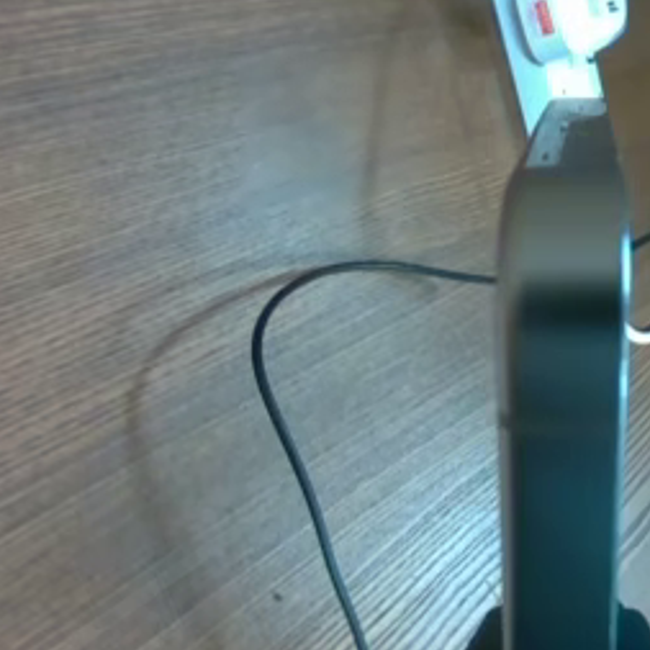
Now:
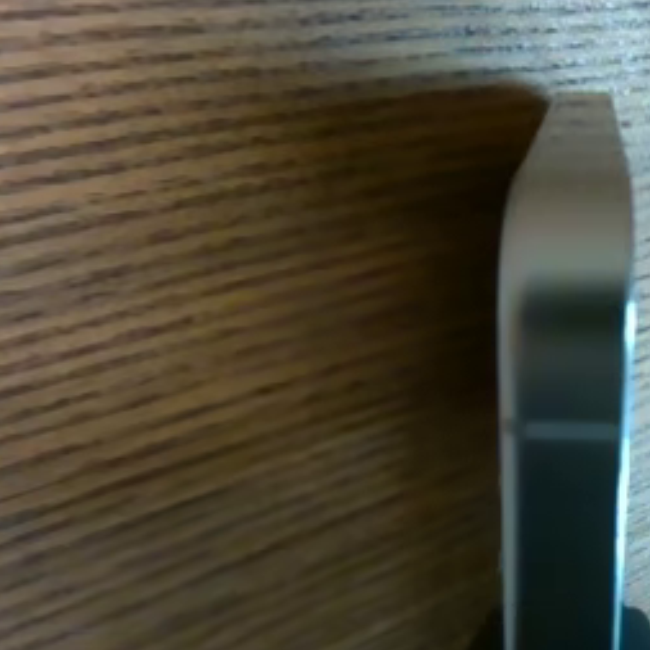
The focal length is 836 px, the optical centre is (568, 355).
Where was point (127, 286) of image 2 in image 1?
out of view
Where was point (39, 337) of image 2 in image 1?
out of view
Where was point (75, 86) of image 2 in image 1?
out of view
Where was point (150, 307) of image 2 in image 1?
out of view
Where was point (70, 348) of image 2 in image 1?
out of view
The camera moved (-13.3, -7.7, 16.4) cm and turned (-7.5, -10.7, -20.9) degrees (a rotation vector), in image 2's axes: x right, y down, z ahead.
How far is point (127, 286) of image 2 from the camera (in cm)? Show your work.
In image 1: out of view, so can't triangulate
Depth: about 8.3 cm
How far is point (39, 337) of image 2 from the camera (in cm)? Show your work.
In image 1: out of view, so can't triangulate
Depth: about 8.0 cm
